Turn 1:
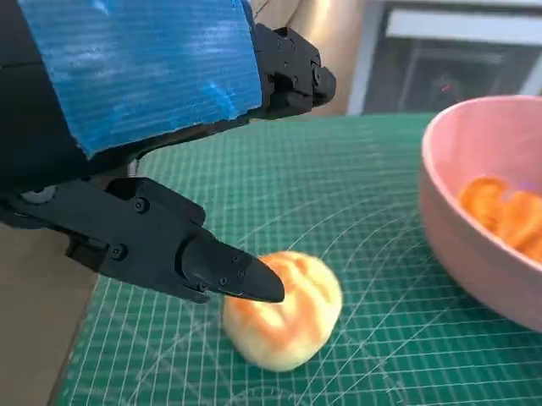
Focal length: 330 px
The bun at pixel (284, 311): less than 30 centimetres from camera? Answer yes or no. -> yes
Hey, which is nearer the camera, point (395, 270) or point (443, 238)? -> point (443, 238)
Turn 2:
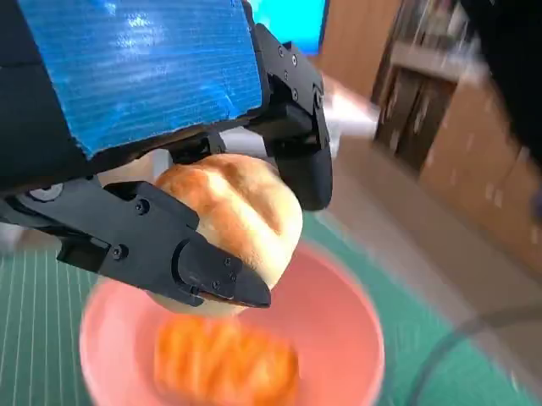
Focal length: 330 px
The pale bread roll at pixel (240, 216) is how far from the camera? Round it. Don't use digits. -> thirteen centimetres
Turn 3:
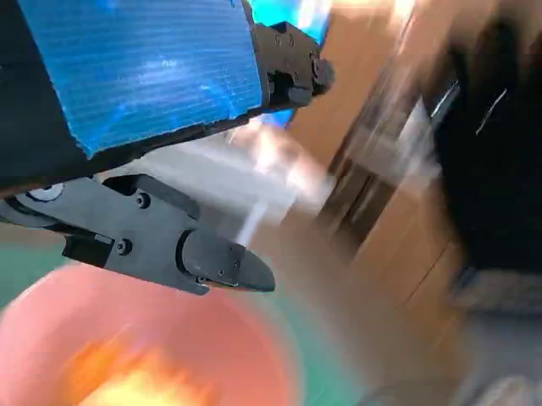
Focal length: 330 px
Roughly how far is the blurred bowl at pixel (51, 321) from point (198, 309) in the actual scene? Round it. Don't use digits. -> eleven centimetres
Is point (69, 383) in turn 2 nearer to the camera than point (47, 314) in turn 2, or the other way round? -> point (69, 383) in turn 2
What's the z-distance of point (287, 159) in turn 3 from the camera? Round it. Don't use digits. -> one hundred eight centimetres
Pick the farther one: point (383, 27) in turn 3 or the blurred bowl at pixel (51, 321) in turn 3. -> point (383, 27) in turn 3
